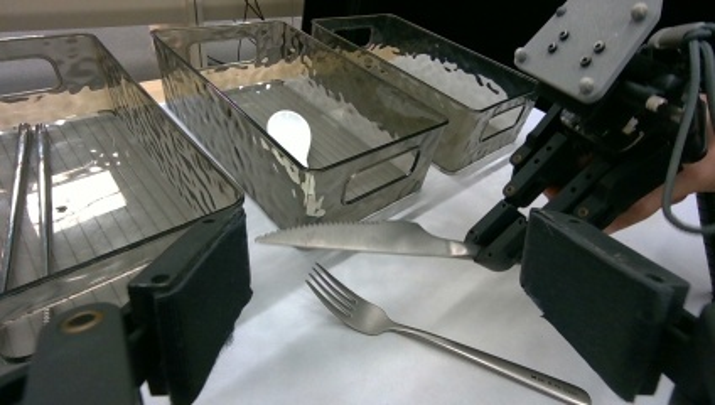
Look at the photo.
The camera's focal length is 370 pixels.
Operator: Where along the depth axis is the knife @ <371, 237>, counting from the camera?
Robot: 8.6 inches
Operator: The spot at pixel <307, 184> from the knife @ <371, 237>, distance?
Robot: 2.1 inches
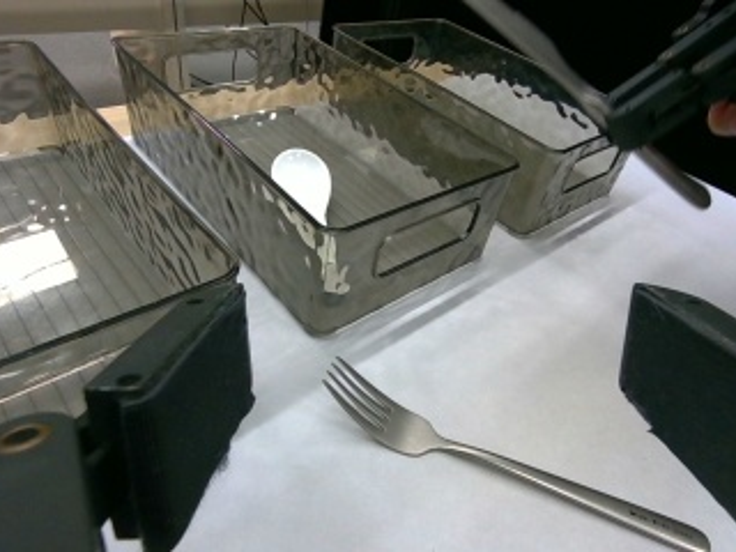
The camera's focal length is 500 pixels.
Operator: Where along the depth axis is the spot at pixel <198, 399>, counting from the camera?
Robot: 3.0 inches
Operator: The spot at pixel <523, 507> from the fork @ <461, 442>, distance?
Robot: 1.6 inches
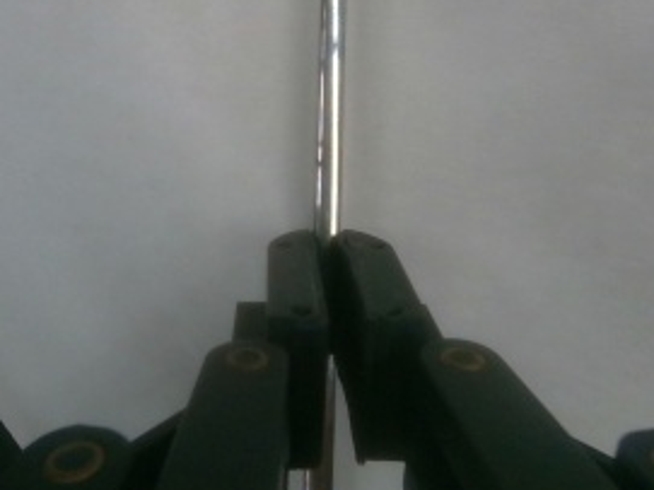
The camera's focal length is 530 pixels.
Operator: Where along the depth axis is the thin metal rod @ <327, 92>, counting from the camera?
Robot: 4.5 inches
Operator: The white table @ <553, 129> from the spot at pixel <138, 88>, distance?
Robot: 3.6 inches
